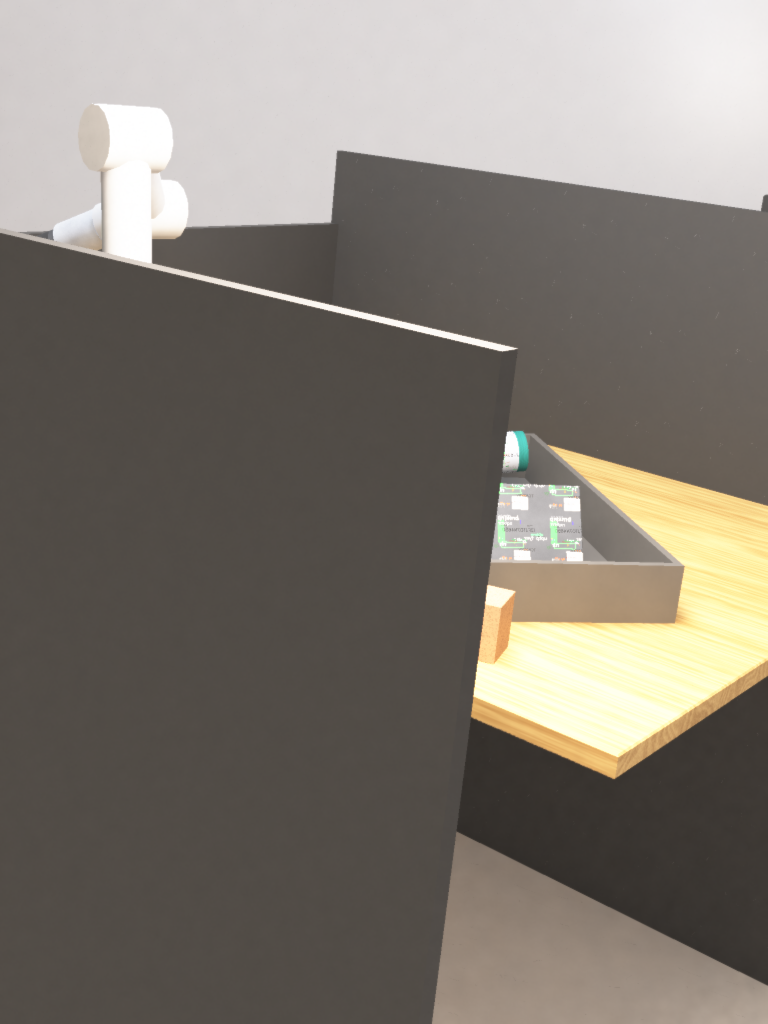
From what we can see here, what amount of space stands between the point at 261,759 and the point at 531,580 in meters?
0.523

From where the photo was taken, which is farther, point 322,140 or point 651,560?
point 322,140

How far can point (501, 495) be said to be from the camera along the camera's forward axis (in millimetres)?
1706

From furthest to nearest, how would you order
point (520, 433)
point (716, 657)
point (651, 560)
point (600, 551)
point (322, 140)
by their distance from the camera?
1. point (322, 140)
2. point (520, 433)
3. point (600, 551)
4. point (651, 560)
5. point (716, 657)

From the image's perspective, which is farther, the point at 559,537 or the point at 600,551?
the point at 600,551

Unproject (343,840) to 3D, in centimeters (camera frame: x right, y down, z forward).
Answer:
(-3.4, 27.3, 112.1)

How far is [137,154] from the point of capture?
1.691m

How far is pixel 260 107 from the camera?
515.4 cm

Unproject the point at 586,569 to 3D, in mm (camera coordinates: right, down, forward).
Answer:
(240, 68, 1597)

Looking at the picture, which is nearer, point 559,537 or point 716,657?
point 716,657

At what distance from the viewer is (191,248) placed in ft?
7.724

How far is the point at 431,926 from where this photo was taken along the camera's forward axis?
1.077 metres

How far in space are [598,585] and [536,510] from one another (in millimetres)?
151

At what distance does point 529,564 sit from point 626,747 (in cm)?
31.5

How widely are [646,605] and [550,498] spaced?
0.190 meters

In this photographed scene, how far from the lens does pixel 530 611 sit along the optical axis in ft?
5.251

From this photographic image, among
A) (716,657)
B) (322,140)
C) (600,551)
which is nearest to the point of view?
(716,657)

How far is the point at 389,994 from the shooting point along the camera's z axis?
112.0cm

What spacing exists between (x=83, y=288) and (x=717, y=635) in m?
0.869

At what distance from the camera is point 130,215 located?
170.9 cm

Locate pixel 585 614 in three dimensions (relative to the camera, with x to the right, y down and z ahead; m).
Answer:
(0.242, 0.123, 1.617)

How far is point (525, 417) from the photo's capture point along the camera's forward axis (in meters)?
2.450

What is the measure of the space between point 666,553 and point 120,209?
810 millimetres
